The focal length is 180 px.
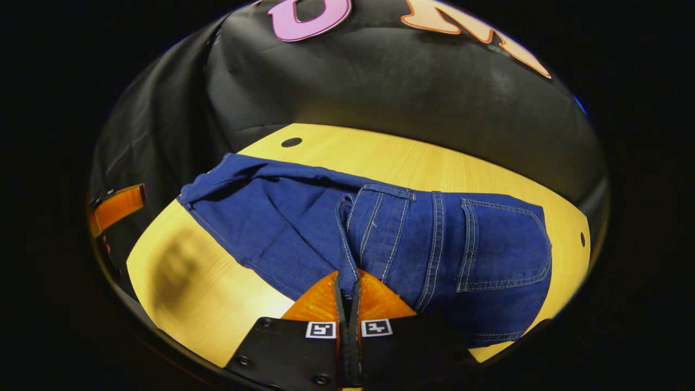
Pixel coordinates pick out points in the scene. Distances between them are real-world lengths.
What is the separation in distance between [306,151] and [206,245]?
30.0cm

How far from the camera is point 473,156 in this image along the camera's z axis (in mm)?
325

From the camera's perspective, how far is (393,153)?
0.339 metres

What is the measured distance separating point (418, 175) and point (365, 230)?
0.180 meters

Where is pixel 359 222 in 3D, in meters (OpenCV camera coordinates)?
(0.010, 0.025, 0.168)

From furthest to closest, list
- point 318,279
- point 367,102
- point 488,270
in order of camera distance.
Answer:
point 367,102
point 318,279
point 488,270

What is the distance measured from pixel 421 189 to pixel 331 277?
0.668 ft

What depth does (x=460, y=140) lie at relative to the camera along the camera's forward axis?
0.317m

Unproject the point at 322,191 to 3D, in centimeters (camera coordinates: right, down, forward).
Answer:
(-3.8, -1.4, 24.8)

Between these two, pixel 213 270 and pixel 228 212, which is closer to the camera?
pixel 213 270

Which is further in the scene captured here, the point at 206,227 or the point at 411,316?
the point at 206,227

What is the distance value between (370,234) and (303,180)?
157 millimetres

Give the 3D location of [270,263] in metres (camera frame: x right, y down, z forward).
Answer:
(-0.086, 0.079, 0.165)

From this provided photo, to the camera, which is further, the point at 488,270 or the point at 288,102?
the point at 288,102

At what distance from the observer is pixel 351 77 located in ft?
1.042

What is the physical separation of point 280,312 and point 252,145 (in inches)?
19.93

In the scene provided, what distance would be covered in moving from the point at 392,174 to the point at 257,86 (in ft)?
1.839

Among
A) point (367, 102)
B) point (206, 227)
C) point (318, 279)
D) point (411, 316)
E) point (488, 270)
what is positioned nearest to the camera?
point (411, 316)

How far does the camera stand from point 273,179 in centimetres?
28.2

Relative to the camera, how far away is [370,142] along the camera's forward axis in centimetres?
38.4

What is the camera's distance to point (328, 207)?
224 millimetres

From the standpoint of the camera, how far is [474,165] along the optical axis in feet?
0.978

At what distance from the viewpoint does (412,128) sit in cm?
36.4
